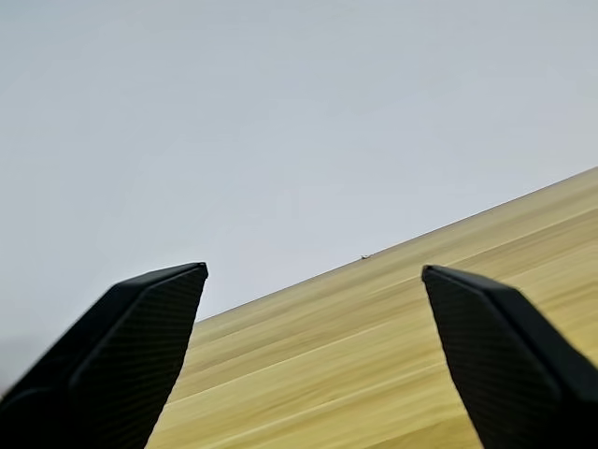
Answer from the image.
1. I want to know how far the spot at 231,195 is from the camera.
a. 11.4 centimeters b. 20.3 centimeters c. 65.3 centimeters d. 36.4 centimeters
c. 65.3 centimeters
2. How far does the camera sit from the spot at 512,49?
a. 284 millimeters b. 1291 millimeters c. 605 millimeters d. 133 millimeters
c. 605 millimeters
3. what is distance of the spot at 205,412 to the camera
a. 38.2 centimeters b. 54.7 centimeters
a. 38.2 centimeters
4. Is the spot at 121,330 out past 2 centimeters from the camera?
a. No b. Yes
b. Yes
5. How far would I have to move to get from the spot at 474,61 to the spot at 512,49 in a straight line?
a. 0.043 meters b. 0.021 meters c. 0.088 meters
c. 0.088 meters
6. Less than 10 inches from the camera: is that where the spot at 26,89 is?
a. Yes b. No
b. No
